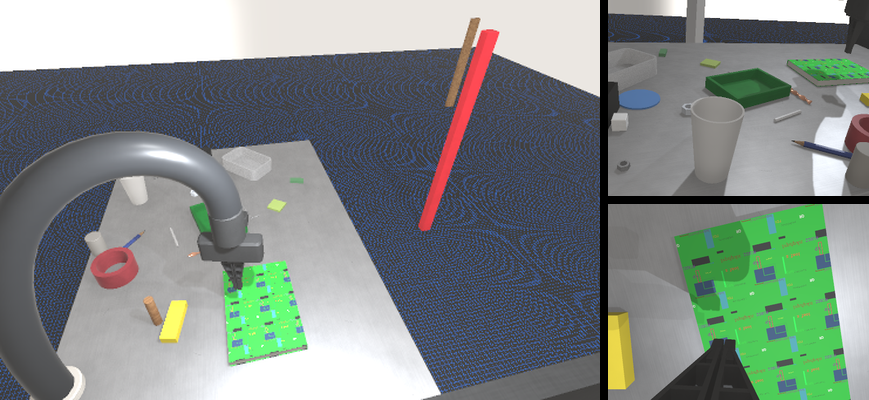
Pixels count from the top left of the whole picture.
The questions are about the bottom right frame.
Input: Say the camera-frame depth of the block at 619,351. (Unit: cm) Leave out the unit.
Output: 22.0
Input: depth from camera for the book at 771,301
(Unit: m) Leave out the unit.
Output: 0.211
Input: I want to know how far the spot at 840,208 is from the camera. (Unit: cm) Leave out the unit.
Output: 21.3
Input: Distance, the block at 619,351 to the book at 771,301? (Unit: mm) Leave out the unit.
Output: 197
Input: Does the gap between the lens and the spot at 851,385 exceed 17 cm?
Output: yep
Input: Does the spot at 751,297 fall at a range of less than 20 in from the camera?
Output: yep
